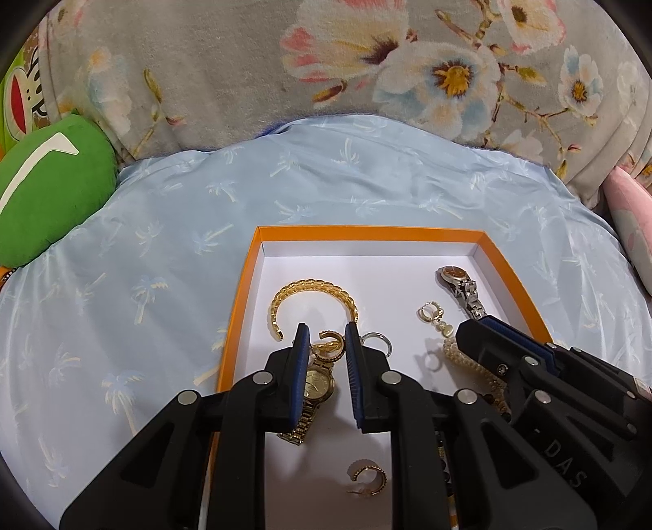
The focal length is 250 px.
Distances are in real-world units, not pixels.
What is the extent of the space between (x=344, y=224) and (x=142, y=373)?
223 millimetres

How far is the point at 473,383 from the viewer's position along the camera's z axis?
0.423ft

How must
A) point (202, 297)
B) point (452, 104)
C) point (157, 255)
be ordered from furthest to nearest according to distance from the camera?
1. point (452, 104)
2. point (157, 255)
3. point (202, 297)

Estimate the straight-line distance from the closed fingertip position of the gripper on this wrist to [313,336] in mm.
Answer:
30

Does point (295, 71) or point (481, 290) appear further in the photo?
point (295, 71)

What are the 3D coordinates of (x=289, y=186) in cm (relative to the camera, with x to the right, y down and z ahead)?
(-4.4, -9.3, 28.8)

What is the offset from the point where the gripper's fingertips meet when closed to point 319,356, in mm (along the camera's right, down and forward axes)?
(-3, 19, 8)

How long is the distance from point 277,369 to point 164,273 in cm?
16.5

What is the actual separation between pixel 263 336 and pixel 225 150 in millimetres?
317

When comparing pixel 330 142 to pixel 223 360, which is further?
pixel 330 142

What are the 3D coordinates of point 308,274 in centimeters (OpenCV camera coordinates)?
(-1.3, 0.8, 19.6)

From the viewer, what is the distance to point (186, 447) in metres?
0.046

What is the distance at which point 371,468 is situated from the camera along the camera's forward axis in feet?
0.311

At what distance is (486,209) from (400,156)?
0.440 ft

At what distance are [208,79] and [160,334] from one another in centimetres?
35.9

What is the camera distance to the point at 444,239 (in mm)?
205

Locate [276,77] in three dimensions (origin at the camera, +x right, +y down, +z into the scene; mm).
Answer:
(-74, -278, 290)

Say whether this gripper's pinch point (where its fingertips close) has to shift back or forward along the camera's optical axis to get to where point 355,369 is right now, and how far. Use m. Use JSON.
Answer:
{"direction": "back", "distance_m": 0.044}

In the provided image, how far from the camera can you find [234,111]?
326 millimetres

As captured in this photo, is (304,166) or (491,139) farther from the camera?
(491,139)

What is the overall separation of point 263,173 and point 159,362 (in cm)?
25.1

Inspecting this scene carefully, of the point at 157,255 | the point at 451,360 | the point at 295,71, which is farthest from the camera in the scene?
the point at 295,71

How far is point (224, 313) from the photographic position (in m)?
0.167

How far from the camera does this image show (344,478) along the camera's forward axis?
92 millimetres

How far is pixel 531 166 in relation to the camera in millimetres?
362

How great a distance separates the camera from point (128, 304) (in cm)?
16.3

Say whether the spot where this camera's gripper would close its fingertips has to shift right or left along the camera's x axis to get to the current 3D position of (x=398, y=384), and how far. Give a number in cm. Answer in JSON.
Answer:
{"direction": "right", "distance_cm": 2.4}
